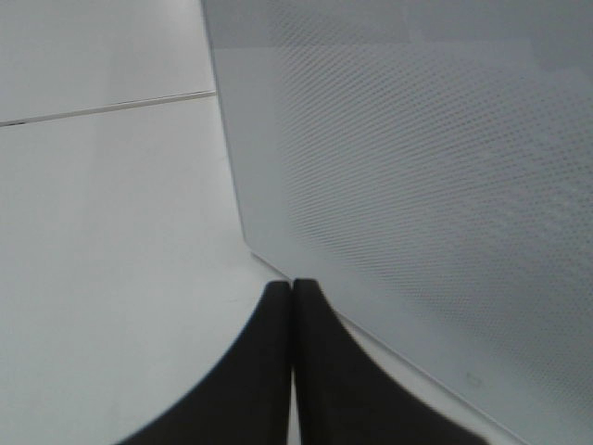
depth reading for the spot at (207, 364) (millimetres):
286
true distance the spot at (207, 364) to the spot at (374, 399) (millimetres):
239
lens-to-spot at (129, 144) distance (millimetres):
449
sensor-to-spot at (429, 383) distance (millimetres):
267
